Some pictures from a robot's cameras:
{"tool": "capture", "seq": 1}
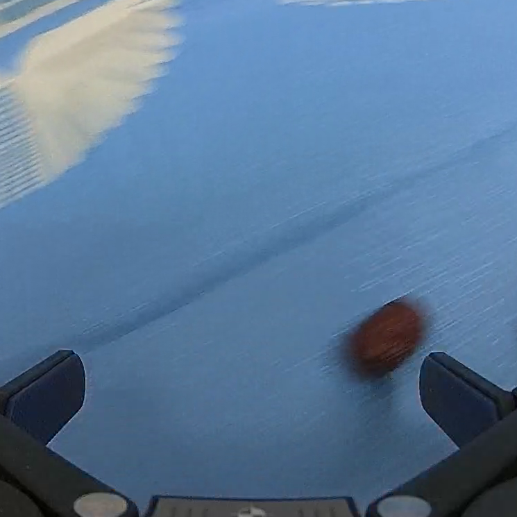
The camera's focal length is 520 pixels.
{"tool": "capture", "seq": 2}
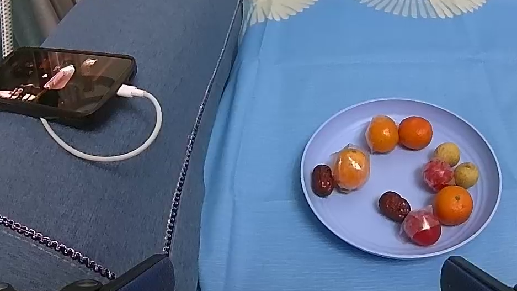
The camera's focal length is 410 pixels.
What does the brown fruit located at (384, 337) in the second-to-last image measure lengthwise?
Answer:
Approx. 34 millimeters
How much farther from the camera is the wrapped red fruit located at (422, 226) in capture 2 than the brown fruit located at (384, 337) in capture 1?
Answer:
174 millimeters
